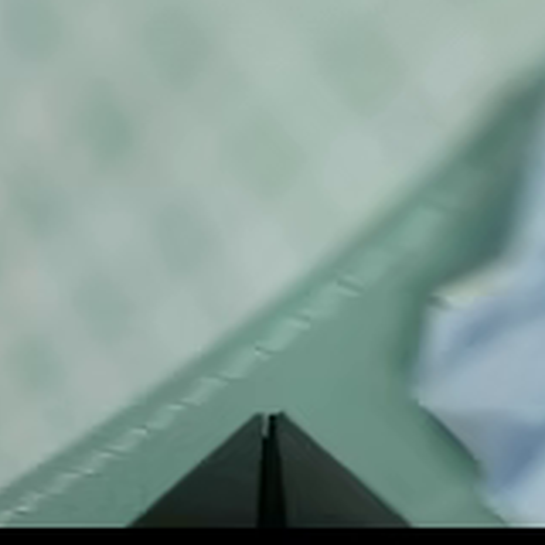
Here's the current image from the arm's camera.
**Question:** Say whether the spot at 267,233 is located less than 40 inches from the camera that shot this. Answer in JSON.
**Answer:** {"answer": true}

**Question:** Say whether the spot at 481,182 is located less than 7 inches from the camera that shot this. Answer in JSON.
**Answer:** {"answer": false}

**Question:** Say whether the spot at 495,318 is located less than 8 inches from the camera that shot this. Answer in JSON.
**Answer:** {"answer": false}

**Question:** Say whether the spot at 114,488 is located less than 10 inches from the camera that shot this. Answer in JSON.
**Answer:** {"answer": false}

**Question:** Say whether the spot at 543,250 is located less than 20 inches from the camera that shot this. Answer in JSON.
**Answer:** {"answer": true}

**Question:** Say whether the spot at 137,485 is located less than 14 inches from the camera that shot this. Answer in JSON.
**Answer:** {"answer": false}

